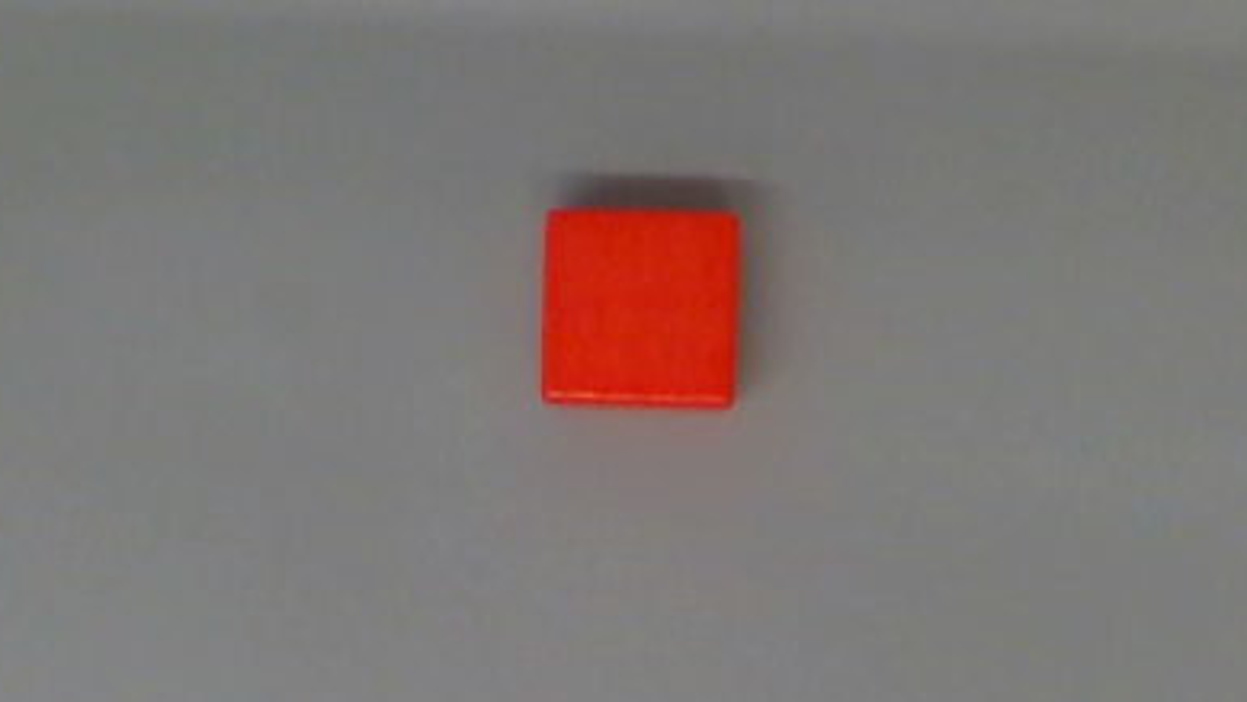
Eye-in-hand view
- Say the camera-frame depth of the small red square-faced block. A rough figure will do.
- about 0.44 m
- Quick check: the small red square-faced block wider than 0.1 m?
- no
